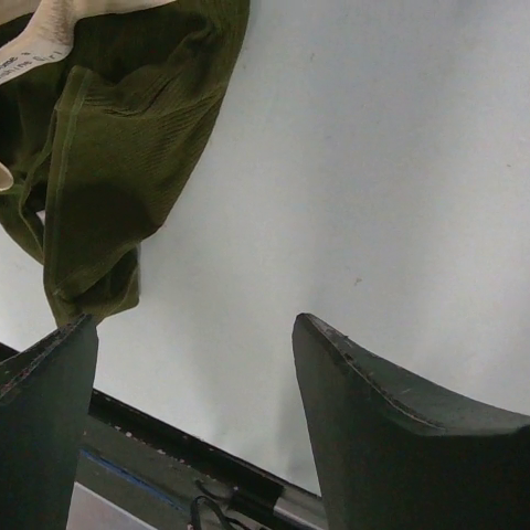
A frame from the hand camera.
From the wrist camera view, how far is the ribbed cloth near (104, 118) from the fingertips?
Estimated at 0.108 metres.
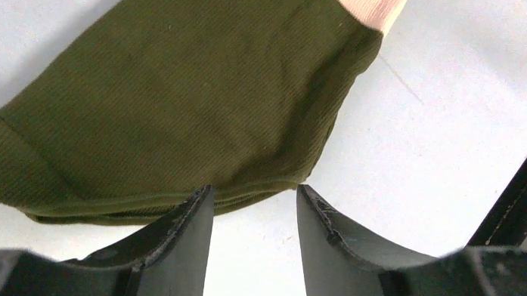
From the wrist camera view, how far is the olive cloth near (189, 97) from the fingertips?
Estimated at 0.081 metres.
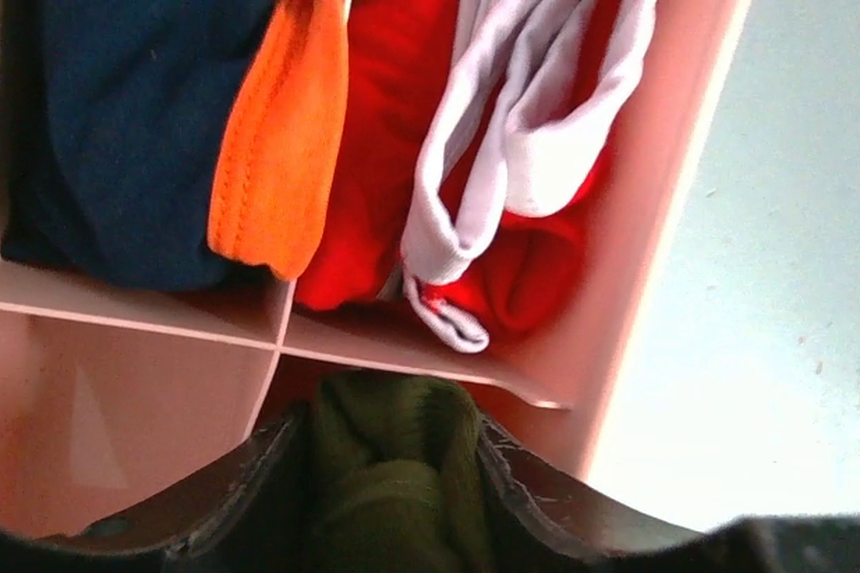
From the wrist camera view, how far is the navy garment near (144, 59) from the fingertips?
Estimated at 0.091 metres.
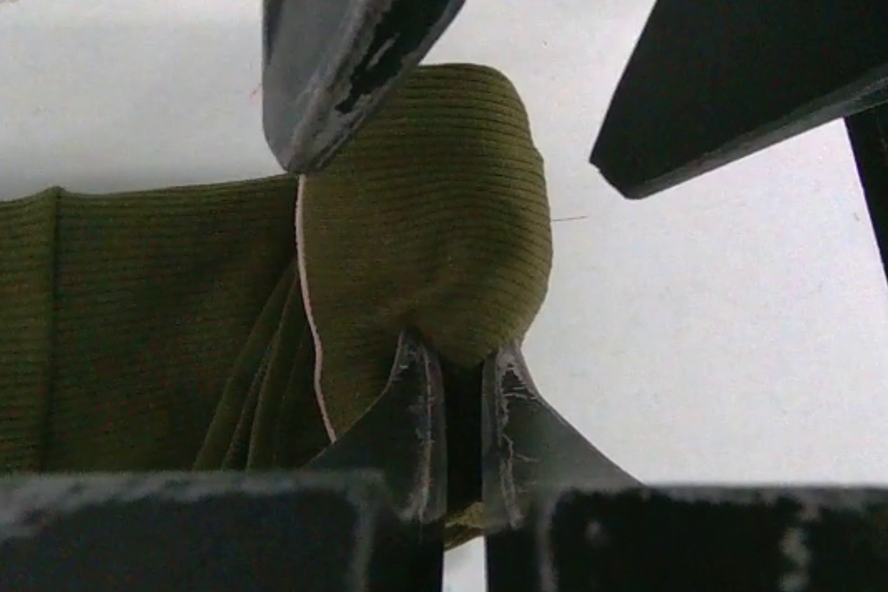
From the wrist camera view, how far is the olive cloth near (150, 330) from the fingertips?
Estimated at 0.069 metres.
